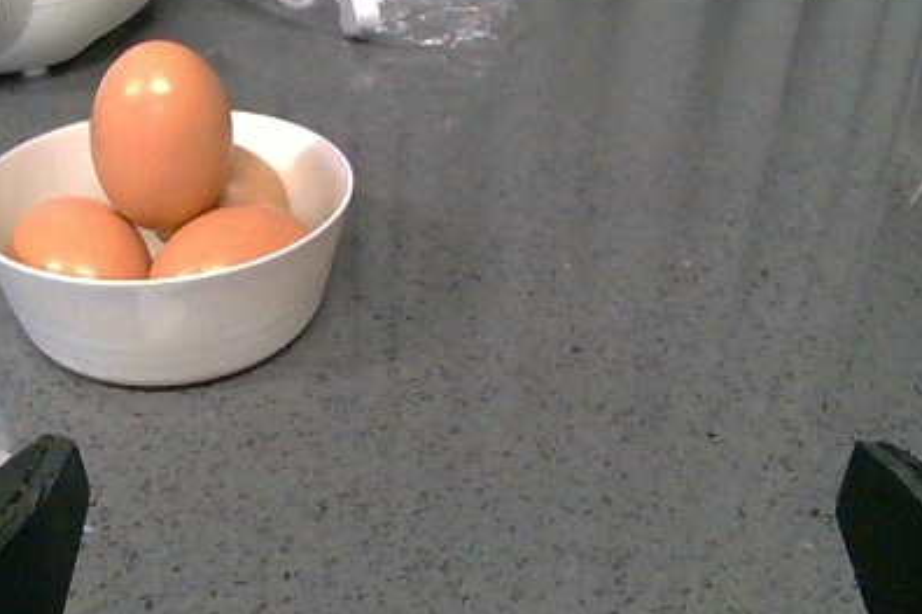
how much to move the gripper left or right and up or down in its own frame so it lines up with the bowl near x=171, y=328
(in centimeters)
It's 6.3 centimetres to the left and 7.5 centimetres down in the gripper's frame.
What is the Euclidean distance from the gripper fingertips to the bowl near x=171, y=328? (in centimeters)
Close to 16.6 centimetres.
